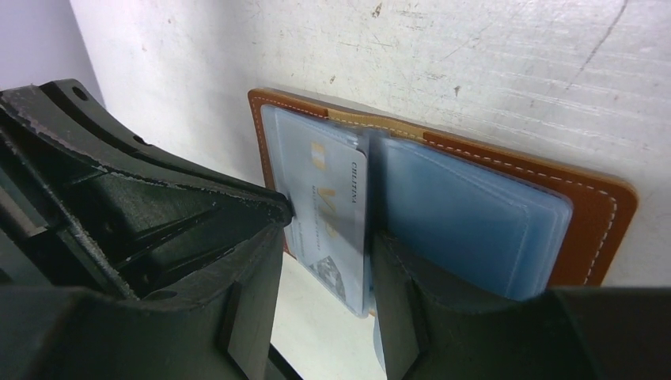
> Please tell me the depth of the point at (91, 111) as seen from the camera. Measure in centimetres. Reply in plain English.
Measured from the camera, the point at (91, 111) is 15.6 cm away.
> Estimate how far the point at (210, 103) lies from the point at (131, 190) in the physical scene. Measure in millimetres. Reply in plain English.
The 3D distance between the point at (131, 190) and the point at (210, 103) comes to 103 mm.
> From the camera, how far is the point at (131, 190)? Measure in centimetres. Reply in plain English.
From the viewpoint of this photo, the point at (131, 190) is 14.7 cm away.
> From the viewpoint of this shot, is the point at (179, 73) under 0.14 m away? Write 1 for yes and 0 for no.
0
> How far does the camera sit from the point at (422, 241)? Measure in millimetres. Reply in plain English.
In this image, the depth of the point at (422, 241) is roughly 125 mm.
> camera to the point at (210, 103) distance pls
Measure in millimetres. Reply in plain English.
The camera sees the point at (210, 103) at a depth of 232 mm.
